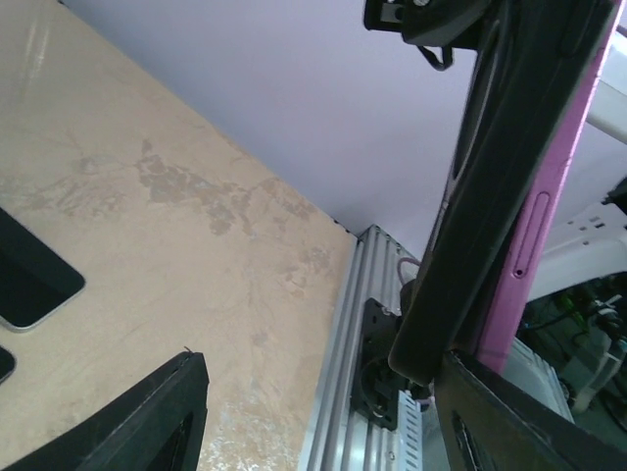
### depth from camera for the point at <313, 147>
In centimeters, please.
72.1 centimeters

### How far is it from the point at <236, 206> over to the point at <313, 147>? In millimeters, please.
229 millimeters

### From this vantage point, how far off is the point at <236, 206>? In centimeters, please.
56.4 centimeters

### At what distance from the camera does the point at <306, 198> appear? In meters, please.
0.777 meters

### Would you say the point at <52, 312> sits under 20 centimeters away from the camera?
nope

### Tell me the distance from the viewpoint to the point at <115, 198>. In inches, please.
17.1 inches

